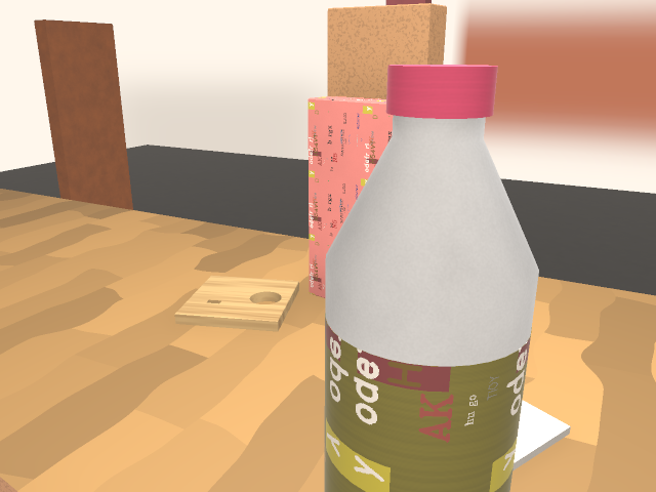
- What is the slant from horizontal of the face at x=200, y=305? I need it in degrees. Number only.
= 0
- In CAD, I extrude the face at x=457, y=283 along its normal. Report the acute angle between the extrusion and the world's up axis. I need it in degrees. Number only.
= 63
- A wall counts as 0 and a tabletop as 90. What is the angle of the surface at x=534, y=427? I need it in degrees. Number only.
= 90
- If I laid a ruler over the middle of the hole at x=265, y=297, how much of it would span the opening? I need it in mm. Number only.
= 25
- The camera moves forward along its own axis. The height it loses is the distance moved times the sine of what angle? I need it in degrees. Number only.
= 19
